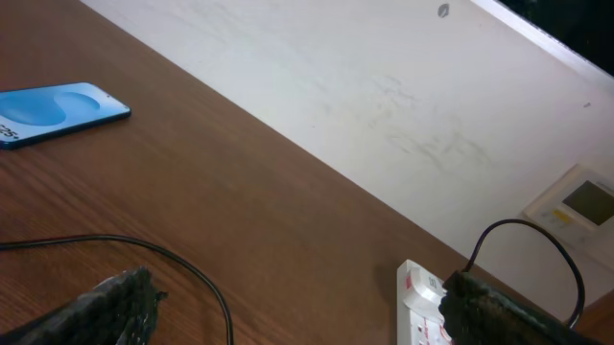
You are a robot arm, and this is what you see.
1. How far is the phone at (48,111) laterally from where the fingertips are? In metres, please. Round it. Number only. Positive means right.
-0.28
2. distance camera the phone at (48,111)
In metres, please. Round it. Number only.
0.33
